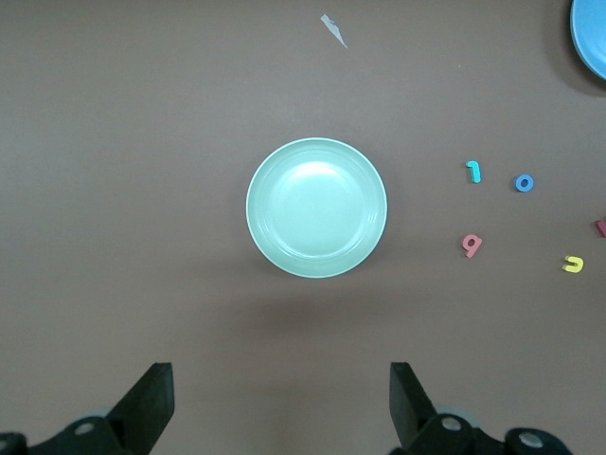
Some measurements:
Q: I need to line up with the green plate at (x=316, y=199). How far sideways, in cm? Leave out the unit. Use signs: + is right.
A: 2.5
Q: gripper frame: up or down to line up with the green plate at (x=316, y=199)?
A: up
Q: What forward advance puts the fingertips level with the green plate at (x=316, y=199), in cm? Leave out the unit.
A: 37.7
